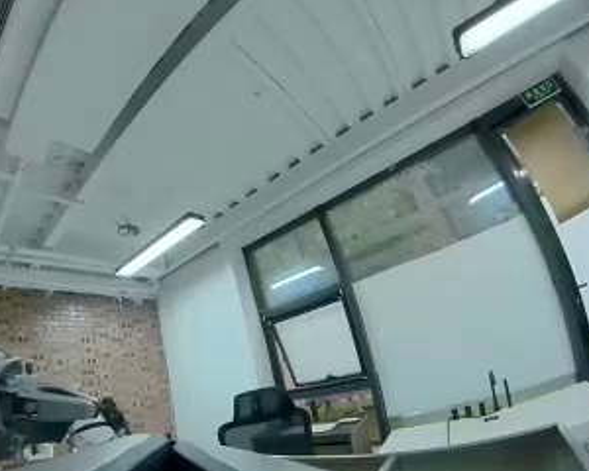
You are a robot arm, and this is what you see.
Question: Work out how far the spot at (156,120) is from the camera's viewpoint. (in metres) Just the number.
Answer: 1.83

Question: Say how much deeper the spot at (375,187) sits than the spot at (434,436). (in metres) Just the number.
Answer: 1.12

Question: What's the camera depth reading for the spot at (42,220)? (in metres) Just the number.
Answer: 2.09

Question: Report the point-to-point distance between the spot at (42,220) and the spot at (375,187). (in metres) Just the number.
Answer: 3.12

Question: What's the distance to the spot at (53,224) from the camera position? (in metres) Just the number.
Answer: 2.05

